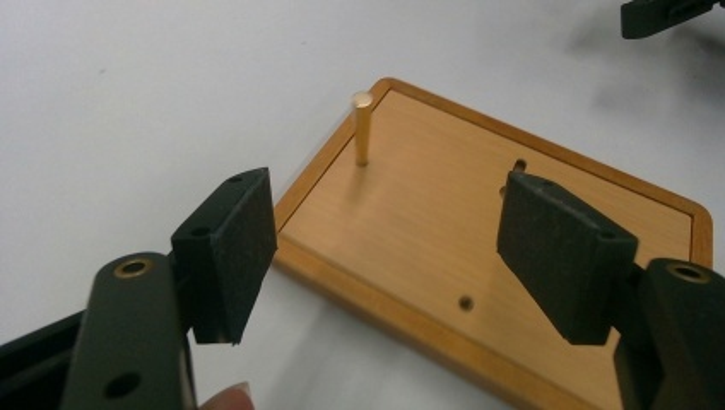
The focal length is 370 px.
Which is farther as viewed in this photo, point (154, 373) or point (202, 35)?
point (202, 35)

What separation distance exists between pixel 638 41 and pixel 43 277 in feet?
1.283

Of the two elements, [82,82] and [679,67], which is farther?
[679,67]

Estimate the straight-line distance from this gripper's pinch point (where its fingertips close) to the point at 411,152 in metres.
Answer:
0.074

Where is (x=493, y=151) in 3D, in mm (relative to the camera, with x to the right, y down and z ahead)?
(63, -26, 180)

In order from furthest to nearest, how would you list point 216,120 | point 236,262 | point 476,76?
1. point 476,76
2. point 216,120
3. point 236,262

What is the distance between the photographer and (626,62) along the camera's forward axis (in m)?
0.260

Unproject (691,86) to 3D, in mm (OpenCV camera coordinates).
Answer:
(223, -81, 249)

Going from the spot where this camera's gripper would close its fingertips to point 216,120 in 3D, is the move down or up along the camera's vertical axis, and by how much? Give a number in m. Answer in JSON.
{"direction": "up", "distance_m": 0.043}

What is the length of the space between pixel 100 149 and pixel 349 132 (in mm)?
132

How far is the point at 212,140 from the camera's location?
200 mm

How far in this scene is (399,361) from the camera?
14.9cm

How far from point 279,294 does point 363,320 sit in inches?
1.48

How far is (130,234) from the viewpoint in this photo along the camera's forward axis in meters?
0.170

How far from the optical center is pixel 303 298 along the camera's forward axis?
160mm

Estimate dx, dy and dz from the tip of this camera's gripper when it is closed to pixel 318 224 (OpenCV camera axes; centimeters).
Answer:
(-2.3, 1.3, 4.5)

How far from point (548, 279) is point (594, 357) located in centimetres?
7.2

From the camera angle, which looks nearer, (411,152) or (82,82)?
(411,152)

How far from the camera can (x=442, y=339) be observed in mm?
132

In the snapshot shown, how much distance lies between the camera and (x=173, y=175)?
187 mm

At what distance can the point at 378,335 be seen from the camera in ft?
0.505

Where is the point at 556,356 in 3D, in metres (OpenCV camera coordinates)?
(0.069, 0.054, 0.131)

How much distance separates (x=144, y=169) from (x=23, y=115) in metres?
0.083

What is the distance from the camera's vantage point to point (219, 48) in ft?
0.788

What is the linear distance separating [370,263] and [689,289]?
0.322ft

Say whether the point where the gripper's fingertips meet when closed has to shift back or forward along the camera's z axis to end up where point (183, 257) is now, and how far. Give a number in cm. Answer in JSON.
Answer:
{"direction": "back", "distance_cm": 3.7}

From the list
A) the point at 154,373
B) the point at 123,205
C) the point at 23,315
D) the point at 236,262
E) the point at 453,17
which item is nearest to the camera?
the point at 154,373
